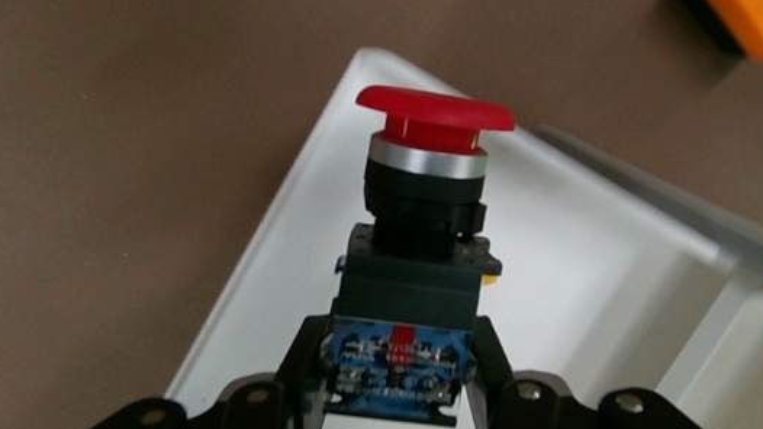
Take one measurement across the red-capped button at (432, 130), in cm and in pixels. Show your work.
Physical size ≈ 1.3 cm
Opposite edges: (429, 150), (438, 94)
Size in the image = √((438 - 429)² + (150 - 94)²) = 57 px
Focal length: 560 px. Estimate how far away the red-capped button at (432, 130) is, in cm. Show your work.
Distance = focal length · physical size / size in the image = 560 · 1.3 / 57 = 12.8 cm
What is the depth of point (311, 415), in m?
0.13
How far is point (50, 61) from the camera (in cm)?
34.1
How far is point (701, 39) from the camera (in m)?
0.41
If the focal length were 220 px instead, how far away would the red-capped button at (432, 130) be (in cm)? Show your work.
Distance = focal length · physical size / size in the image = 220 · 1.3 / 57 = 5.0 cm
